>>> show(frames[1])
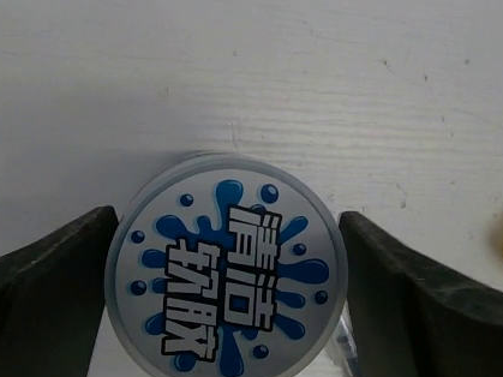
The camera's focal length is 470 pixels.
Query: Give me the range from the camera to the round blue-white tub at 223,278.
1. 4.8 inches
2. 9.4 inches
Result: 1.
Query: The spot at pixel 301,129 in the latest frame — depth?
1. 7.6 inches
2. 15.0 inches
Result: 1.
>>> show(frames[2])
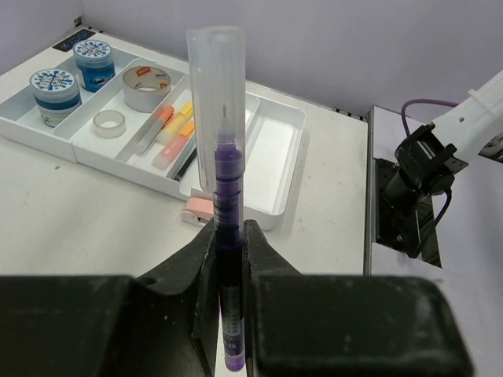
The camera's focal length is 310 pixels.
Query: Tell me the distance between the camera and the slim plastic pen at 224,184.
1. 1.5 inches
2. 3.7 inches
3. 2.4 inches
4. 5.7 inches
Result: 2.
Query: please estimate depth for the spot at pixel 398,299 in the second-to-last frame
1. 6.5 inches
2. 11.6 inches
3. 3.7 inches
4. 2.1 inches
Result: 3.
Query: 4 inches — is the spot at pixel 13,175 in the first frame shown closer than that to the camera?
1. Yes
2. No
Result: 2.
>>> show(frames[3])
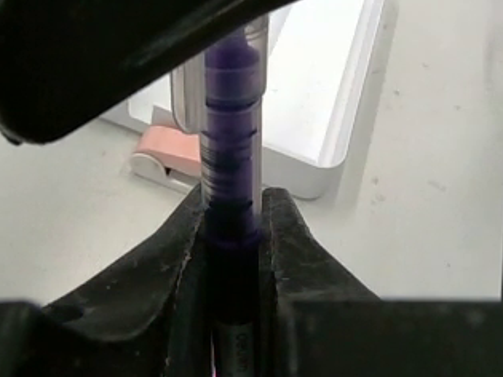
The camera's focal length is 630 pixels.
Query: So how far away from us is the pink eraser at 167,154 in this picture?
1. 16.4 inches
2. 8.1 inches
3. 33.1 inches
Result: 1.
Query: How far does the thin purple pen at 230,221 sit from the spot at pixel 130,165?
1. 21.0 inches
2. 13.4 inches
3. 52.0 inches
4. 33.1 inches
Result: 2.
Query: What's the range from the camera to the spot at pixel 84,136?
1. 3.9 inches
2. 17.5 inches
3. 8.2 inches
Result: 2.
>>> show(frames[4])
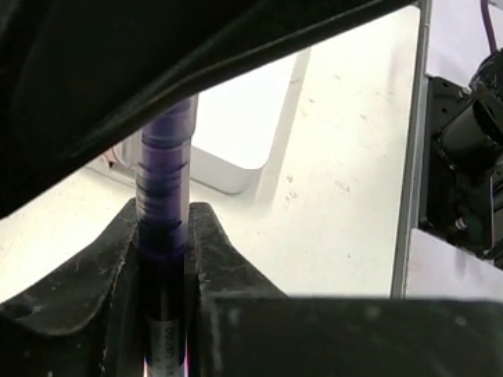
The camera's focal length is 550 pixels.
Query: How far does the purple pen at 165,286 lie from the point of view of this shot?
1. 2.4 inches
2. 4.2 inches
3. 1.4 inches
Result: 2.
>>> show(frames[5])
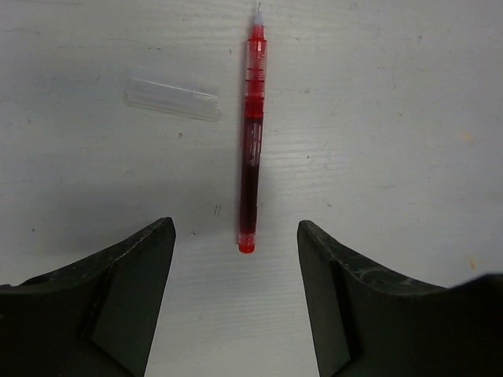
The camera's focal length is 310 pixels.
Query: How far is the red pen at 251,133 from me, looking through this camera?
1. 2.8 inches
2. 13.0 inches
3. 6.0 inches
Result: 3.
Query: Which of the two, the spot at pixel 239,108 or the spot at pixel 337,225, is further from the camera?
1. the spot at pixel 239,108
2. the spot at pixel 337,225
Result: 2.
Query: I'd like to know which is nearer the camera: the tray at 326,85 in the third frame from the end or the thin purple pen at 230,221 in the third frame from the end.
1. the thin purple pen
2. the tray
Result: 1.
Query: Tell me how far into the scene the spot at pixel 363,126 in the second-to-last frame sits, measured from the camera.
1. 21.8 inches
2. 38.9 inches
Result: 1.
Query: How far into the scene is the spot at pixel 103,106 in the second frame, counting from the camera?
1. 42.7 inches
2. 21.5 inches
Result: 2.
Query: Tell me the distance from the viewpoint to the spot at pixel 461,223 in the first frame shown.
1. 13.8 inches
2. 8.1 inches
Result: 2.
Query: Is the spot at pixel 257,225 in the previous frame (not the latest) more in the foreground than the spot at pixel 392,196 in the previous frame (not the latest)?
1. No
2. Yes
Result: 2.
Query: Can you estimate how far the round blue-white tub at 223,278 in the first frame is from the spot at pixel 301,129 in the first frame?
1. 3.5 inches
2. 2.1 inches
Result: 1.
